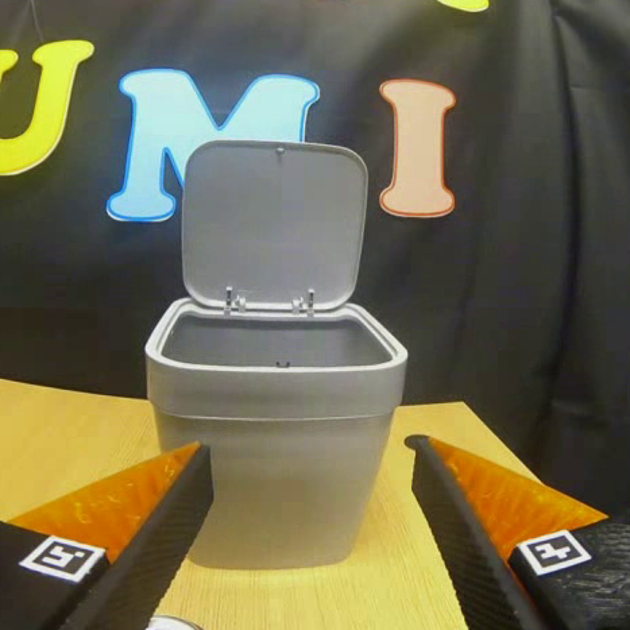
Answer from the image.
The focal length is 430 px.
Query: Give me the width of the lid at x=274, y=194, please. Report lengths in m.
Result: 0.193
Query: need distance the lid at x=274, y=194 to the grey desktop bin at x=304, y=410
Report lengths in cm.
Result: 25.3
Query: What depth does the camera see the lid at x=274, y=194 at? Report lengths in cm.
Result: 43.4
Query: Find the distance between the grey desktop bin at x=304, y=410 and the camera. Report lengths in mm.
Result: 277
